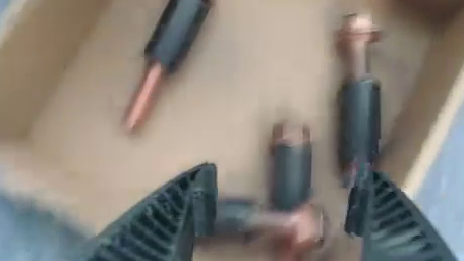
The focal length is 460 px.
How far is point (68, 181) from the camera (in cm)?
18.3
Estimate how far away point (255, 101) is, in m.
0.212
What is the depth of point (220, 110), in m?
0.211
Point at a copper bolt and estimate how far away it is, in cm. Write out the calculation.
Position in the image: (358, 31)
Endpoints: (358, 14), (358, 79)
Size in pixels = 79 − 14 = 65 px
True size ≈ 3.0 cm
Distance from the camera = focal length × true size ÷ size in pixels = 460 × 3.0 ÷ 65 = 21.2 cm
